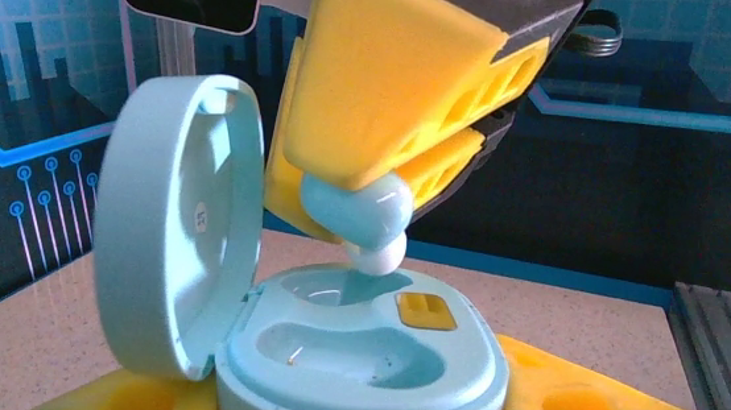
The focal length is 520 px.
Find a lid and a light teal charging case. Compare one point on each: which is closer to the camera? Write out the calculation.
Lid: at (193, 245), depth ≈ 8.2 cm
Light teal charging case: at (346, 397), depth ≈ 5.4 cm
Comparison: 5.4 < 8.2
Closer: light teal charging case
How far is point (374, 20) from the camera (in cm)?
8.4
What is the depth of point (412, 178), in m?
0.11
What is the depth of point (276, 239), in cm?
72.9
